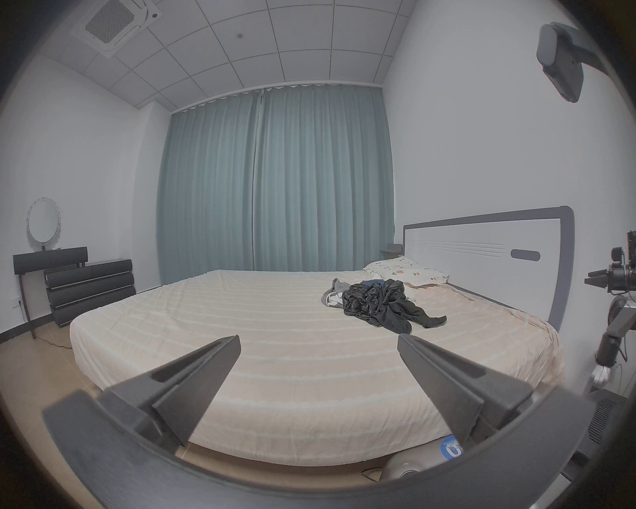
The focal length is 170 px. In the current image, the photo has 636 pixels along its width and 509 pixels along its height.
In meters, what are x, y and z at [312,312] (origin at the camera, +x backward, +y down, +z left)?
(-0.737, 0.260, 0.018)

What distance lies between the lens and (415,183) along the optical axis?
4.645 feet

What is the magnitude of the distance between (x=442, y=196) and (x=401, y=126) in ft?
3.61

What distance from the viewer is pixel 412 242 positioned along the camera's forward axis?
1.47 m

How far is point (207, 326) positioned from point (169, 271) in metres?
2.35

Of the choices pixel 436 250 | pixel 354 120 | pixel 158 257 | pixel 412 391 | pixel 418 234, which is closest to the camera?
pixel 412 391

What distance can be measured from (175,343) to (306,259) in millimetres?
1653

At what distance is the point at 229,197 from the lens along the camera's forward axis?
1.96 meters

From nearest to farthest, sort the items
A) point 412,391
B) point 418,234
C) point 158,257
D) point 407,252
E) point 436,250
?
point 412,391 → point 436,250 → point 418,234 → point 407,252 → point 158,257

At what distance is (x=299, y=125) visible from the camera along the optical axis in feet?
6.11

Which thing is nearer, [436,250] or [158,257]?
[436,250]

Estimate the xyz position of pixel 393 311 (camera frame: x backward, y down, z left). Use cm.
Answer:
(-66.5, 24.3, -32.0)

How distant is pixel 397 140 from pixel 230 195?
2120 mm

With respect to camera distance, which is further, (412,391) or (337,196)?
(337,196)

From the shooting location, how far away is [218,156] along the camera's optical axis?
6.259 feet

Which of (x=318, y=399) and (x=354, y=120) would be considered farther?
(x=354, y=120)

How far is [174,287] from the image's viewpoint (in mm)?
982

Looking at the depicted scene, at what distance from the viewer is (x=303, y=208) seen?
196.5 centimetres

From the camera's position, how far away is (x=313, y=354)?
0.45 m

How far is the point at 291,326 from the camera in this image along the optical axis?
2.019 ft

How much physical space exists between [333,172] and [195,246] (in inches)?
79.91

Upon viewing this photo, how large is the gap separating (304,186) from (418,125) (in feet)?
4.45

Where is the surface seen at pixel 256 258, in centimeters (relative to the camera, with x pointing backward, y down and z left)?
(-201.8, 5.0, 73.2)
